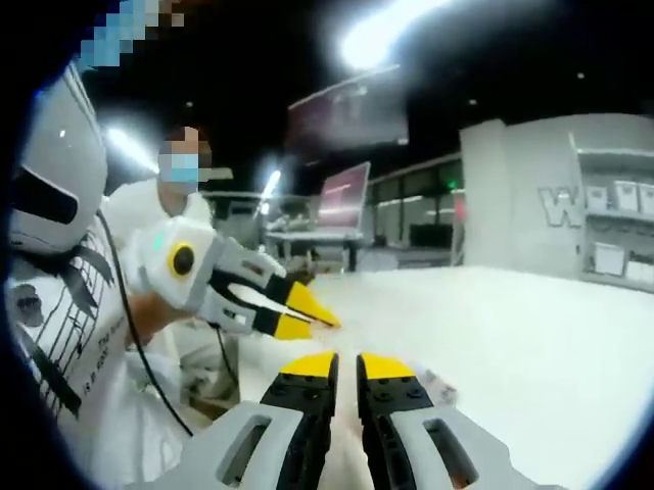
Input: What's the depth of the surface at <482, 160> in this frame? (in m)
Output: 2.250 m
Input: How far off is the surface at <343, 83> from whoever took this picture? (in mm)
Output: 680 mm
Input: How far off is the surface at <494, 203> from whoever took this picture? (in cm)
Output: 217.7 cm
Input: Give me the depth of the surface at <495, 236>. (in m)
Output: 2.194 m
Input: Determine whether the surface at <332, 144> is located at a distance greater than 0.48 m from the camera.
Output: Yep
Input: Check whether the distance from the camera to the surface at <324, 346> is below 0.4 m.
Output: Yep
